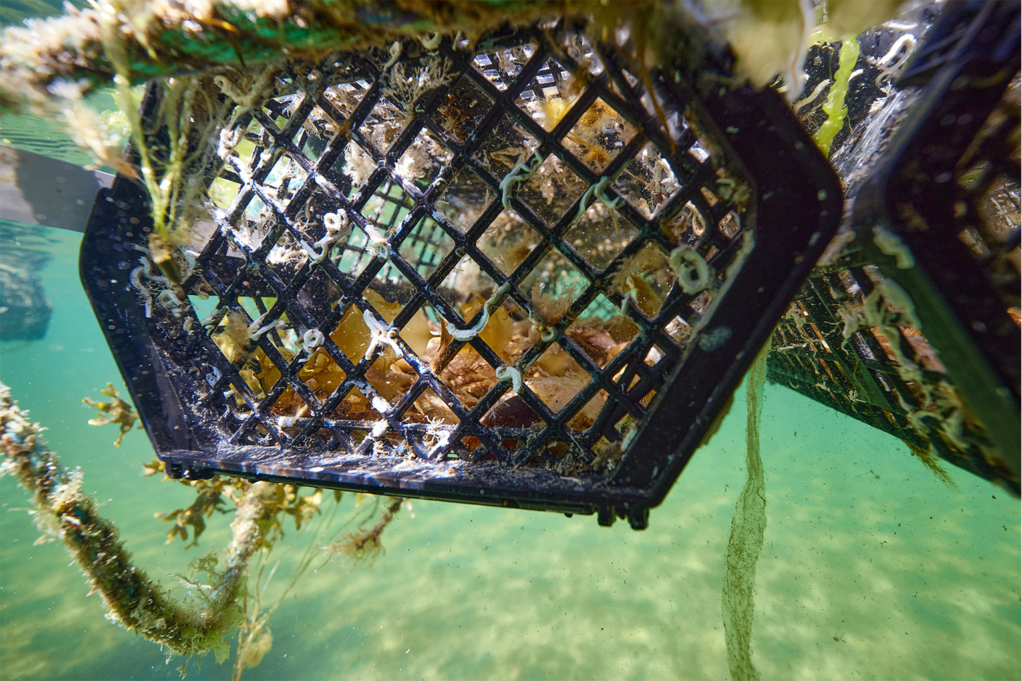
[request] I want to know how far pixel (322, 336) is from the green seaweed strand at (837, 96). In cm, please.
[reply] roughly 21.7 cm
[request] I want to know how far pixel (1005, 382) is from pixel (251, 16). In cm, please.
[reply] roughly 18.6 cm
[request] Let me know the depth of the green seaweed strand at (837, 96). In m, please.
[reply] The green seaweed strand at (837, 96) sits about 0.172 m away.
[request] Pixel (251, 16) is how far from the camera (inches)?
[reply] 4.0 in or so.
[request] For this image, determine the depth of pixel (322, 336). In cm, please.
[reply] Pixel (322, 336) sits about 15.5 cm away.
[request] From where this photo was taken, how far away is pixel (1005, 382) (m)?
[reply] Approximately 0.094 m.
